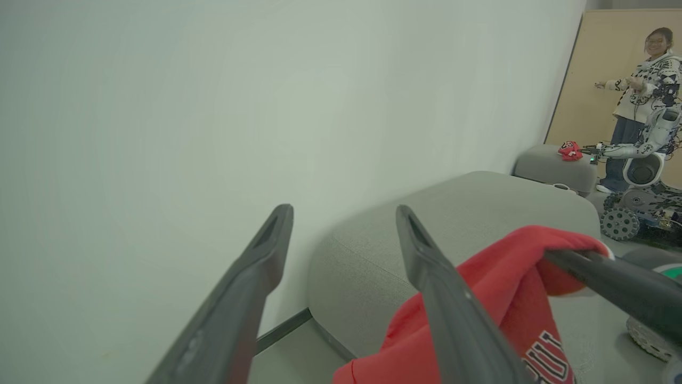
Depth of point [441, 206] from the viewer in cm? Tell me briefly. The z-distance from the camera to point [441, 206] is 73.6 cm.
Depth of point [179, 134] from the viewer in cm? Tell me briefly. The z-distance from the camera to point [179, 134] is 37.4 cm.
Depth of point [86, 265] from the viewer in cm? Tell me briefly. The z-distance from the camera to point [86, 265] is 34.5 cm.
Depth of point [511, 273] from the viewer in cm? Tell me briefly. The z-distance from the camera to point [511, 273] is 14.1 cm.
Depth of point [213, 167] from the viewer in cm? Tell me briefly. The z-distance from the camera to point [213, 167] is 42.6 cm.
